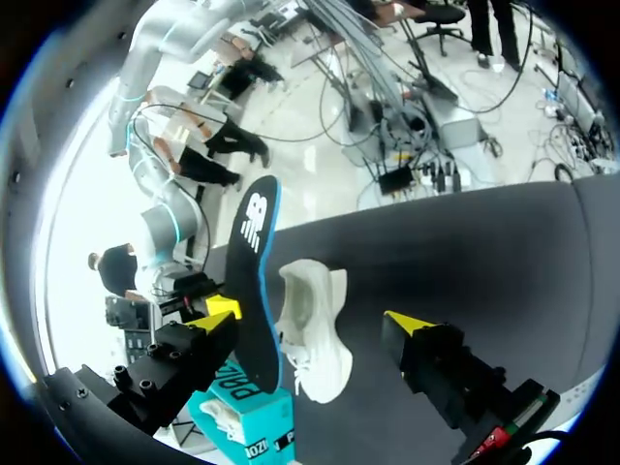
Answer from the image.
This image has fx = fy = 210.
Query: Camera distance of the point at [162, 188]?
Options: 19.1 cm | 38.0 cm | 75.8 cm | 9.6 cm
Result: 38.0 cm
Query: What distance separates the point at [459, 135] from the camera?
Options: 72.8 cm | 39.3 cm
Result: 72.8 cm
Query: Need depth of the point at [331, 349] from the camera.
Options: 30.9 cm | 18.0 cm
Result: 30.9 cm
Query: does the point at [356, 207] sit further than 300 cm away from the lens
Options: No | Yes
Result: No
